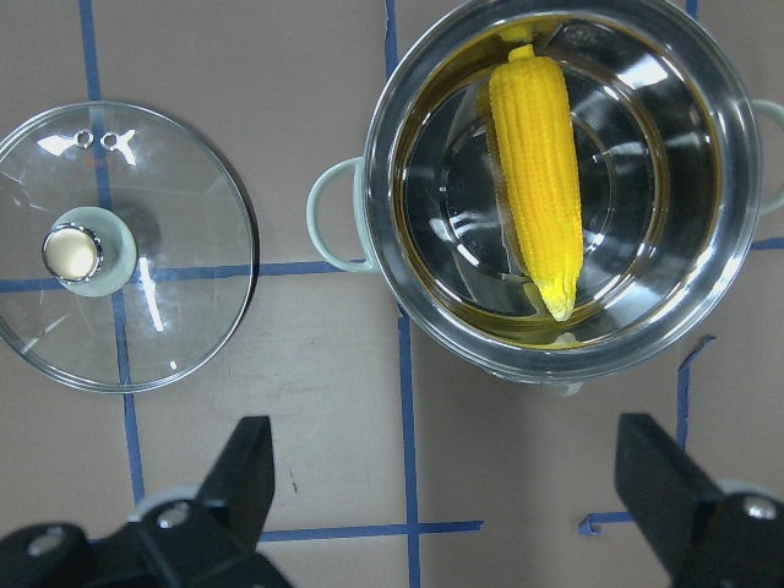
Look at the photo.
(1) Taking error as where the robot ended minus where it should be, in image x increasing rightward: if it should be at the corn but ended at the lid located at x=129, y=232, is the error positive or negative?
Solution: Negative.
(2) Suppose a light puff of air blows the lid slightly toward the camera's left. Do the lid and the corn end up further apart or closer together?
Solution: Further apart.
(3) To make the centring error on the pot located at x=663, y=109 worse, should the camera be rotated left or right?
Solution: Left.
